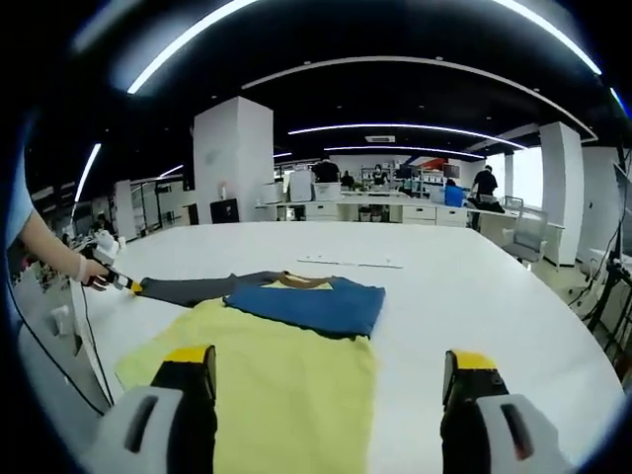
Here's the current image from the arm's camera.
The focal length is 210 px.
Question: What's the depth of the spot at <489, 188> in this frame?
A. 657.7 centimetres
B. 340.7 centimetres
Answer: B

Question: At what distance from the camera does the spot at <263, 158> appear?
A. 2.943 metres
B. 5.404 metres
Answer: A

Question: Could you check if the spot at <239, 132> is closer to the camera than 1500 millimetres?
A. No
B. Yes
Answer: A

